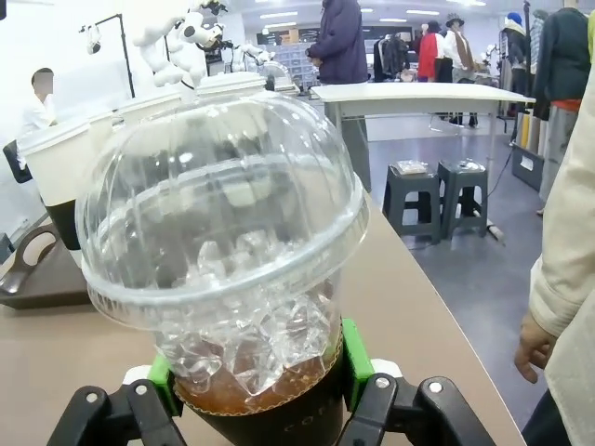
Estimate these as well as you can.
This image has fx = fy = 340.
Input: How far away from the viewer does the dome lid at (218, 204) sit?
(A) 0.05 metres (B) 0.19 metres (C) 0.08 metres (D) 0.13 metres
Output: (C) 0.08 metres
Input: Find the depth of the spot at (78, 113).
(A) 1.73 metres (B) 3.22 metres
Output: (A) 1.73 metres
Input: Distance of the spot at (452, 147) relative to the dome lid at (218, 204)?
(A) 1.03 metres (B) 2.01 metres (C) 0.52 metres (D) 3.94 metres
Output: (D) 3.94 metres
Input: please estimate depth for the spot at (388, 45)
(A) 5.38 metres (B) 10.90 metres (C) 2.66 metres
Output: (A) 5.38 metres
